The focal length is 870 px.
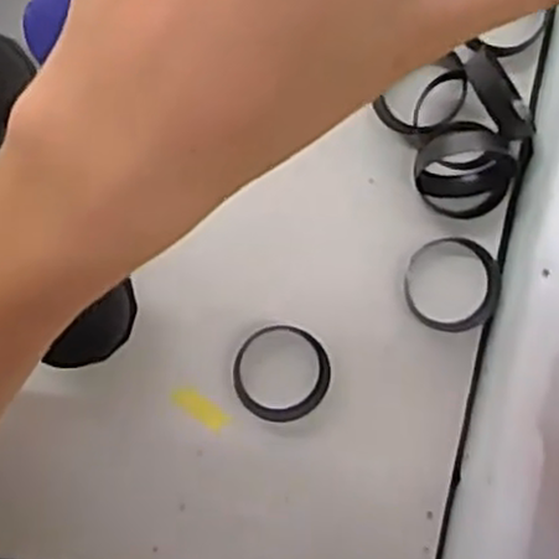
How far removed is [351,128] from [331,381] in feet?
0.388

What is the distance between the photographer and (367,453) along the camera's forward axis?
41.7cm

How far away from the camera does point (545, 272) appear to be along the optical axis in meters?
0.373

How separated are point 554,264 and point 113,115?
24.4 centimetres

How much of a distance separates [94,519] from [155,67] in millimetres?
290

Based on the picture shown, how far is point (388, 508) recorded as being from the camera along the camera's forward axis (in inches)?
16.63

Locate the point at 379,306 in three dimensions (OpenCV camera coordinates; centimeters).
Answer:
(4.7, 1.3, 40.9)

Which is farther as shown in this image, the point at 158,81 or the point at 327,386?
the point at 327,386

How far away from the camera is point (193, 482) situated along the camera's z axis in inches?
16.27

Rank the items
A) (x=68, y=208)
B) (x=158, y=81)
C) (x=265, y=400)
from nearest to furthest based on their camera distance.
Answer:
(x=158, y=81) → (x=68, y=208) → (x=265, y=400)

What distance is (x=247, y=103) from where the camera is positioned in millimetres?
174

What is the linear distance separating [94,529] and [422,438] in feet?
0.524

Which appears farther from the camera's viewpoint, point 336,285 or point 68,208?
point 336,285

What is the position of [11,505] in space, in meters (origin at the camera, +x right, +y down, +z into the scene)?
(-0.125, 0.105, 0.408)

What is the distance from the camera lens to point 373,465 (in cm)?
41.9

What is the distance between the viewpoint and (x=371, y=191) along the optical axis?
1.323 ft

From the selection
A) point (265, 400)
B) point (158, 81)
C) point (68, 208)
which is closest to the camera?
point (158, 81)

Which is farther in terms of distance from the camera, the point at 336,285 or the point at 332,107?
the point at 336,285

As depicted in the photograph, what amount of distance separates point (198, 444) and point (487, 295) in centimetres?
15.2

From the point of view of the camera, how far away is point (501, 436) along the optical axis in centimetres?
38.4

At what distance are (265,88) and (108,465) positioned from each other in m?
0.281

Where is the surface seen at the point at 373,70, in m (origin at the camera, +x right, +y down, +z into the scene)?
(0.020, -0.045, 0.185)

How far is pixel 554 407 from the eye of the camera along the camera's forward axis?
384mm
